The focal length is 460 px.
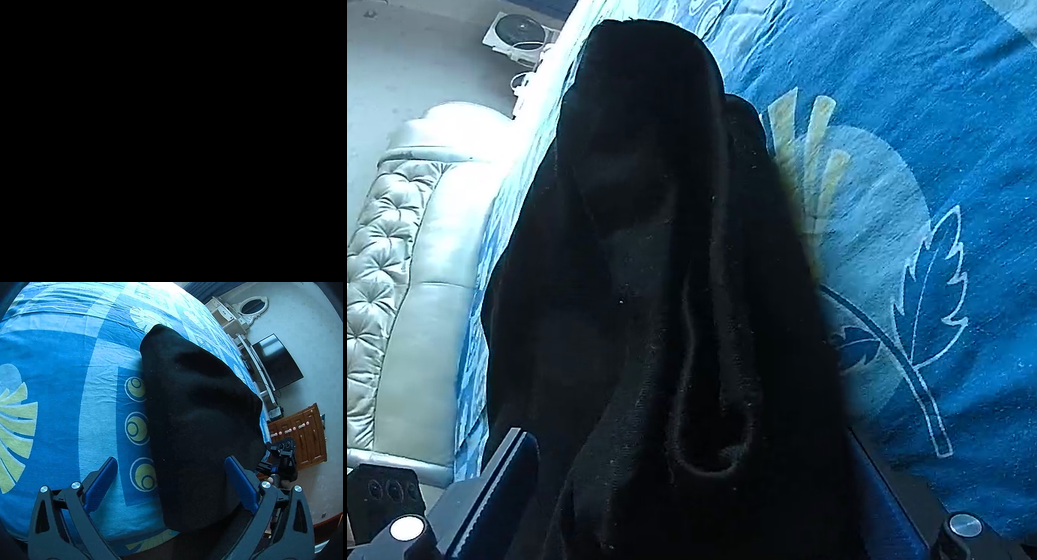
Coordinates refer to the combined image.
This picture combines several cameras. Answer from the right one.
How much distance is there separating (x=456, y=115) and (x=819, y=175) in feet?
7.12

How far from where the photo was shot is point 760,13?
0.690ft

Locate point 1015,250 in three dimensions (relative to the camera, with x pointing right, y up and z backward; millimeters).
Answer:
(71, 8, -82)

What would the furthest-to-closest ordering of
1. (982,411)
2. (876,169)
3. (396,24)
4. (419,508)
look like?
1. (396,24)
2. (419,508)
3. (876,169)
4. (982,411)

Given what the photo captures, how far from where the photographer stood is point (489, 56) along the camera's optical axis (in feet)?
8.49

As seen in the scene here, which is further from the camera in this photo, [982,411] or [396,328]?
[396,328]

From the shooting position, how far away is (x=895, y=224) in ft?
0.38

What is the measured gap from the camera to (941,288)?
99 mm

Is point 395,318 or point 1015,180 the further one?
point 395,318

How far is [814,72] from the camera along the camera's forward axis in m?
0.16

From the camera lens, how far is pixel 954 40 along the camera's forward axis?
10.4 centimetres

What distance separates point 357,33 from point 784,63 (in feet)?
11.23

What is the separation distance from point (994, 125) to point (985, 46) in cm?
2.6

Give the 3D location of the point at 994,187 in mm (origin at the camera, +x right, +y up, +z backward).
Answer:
(71, 23, -90)

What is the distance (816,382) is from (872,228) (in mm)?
48

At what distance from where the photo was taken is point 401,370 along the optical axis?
1.20 meters

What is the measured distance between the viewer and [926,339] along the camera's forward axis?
100mm
